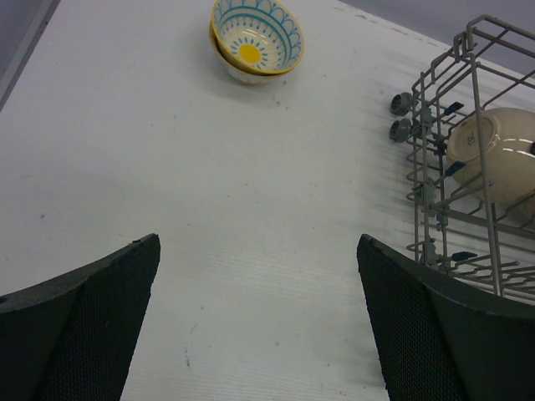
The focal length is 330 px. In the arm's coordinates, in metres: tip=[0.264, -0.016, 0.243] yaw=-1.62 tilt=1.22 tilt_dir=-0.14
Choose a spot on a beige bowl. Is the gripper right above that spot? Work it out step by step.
Beige bowl: pixel (507, 131)
Spot straight below the gripper: (208, 298)
Offset right in the image ≈ 0.309 m
Offset up in the image ≈ 0.177 m
Image right, in the arm's axes = (cos(yaw), sin(yaw)) = (cos(-1.62), sin(-1.62)) = (-0.049, -0.999)
Image up, in the arm's axes = (-sin(yaw), cos(yaw)) = (0.999, -0.049)
Move = offset right × image right + offset up × image up = 0.309 × (-0.049, -0.999) + 0.177 × (0.999, -0.049) = (0.162, -0.317) m
Goal = tip + move = (0.264, -0.016) + (0.162, -0.317) = (0.426, -0.333) m
Distance to move = √(0.162² + (-0.317)²) = 0.356 m
Lined up (within 0.02 m)? 0.356 ≥ 0.02, so no
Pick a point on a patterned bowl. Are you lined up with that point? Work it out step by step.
Patterned bowl: pixel (247, 78)
Spot straight below the gripper: (208, 298)
Offset right in the image ≈ 0.025 m
Offset up in the image ≈ 0.264 m
Image right, in the arm's axes = (cos(yaw), sin(yaw)) = (cos(-1.62), sin(-1.62)) = (-0.049, -0.999)
Image up, in the arm's axes = (-sin(yaw), cos(yaw)) = (0.999, -0.049)
Move = offset right × image right + offset up × image up = 0.025 × (-0.049, -0.999) + 0.264 × (0.999, -0.049) = (0.263, -0.038) m
Goal = tip + move = (0.264, -0.016) + (0.263, -0.038) = (0.527, -0.054) m
Distance to move = √(0.263² + (-0.038)²) = 0.266 m
Lined up (within 0.02 m)? 0.266 ≥ 0.02, so no
